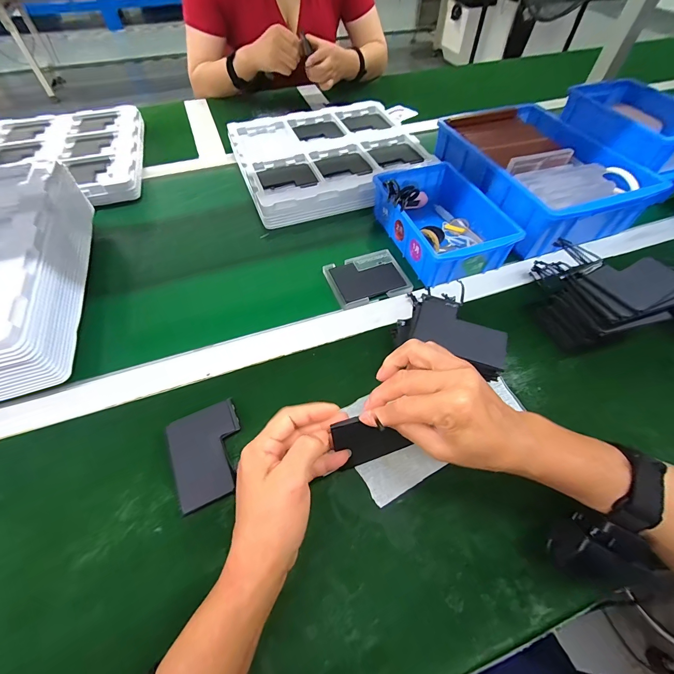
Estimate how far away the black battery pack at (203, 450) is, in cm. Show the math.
Opposite edges: (203, 408), (203, 507)
Actual size ≈ 9.4 cm
Size in pixels = 507 - 408 = 99 px
Focal length ≈ 330 px
Distance = focal length * actual size / size in pixels = 330 * 9.4 / 99 = 31.3 cm
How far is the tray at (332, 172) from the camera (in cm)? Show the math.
Opposite edges: (253, 202), (438, 160)
Actual size ≈ 35.1 cm
Size in pixels = sqrt((438 - 253)^2 + (202 - 160)^2) = 190 px
Distance = focal length * actual size / size in pixels = 330 * 35.1 / 190 = 61.0 cm
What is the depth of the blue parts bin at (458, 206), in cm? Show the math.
Opposite edges: (380, 173), (487, 270)
Actual size ≈ 21.1 cm
Size in pixels = sqrt((487 - 380)^2 + (270 - 173)^2) = 144 px
Distance = focal length * actual size / size in pixels = 330 * 21.1 / 144 = 48.4 cm
